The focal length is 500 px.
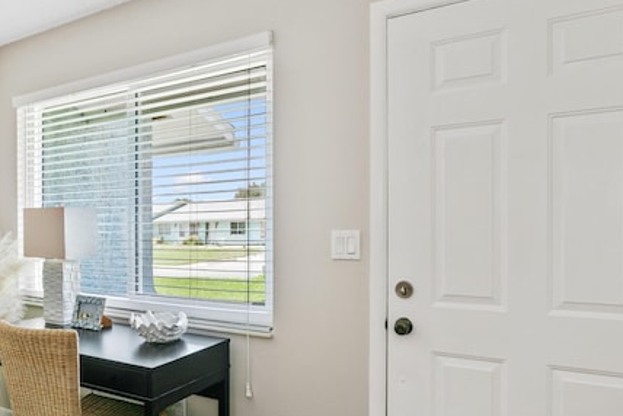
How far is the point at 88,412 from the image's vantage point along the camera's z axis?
6.64ft

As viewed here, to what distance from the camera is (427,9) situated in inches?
74.1

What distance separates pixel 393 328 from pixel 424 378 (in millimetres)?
204

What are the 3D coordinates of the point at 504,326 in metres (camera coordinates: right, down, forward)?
(0.63, 0.40, 1.74)

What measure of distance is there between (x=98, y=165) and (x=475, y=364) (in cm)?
219

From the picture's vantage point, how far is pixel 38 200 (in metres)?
3.04

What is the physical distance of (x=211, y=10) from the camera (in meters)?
2.34

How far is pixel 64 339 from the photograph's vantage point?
162cm

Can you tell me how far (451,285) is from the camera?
1.82m

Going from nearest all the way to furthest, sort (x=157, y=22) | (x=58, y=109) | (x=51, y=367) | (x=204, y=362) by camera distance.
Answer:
(x=51, y=367) → (x=204, y=362) → (x=157, y=22) → (x=58, y=109)

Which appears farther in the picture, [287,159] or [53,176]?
[53,176]

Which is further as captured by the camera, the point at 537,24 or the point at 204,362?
the point at 204,362

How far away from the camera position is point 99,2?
8.45ft

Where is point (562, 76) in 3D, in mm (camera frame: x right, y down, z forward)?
(774, -409, 1688)

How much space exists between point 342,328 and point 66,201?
192cm

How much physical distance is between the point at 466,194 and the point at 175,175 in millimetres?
1402

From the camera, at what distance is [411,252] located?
1.88m

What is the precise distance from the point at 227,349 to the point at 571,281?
1.36 metres

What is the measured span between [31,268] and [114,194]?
2.83 feet

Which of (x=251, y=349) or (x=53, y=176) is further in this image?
(x=53, y=176)

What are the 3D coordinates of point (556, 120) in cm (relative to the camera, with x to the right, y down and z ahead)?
(76, -27, 169)

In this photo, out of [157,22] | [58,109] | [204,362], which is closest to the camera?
[204,362]

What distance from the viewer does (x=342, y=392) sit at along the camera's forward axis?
6.57 feet
